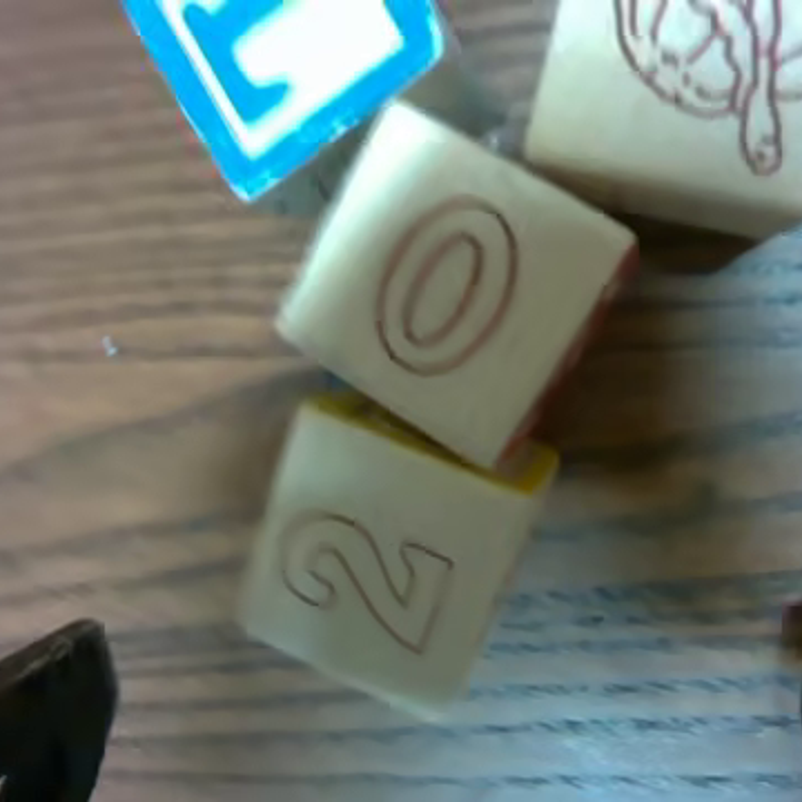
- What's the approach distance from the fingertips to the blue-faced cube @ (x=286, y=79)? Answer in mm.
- Approximately 15 millimeters.
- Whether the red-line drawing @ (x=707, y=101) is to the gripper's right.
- yes
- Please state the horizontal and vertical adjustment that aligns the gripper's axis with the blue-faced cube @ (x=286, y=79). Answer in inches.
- Shift 0.7 inches to the left and 2.8 inches up.
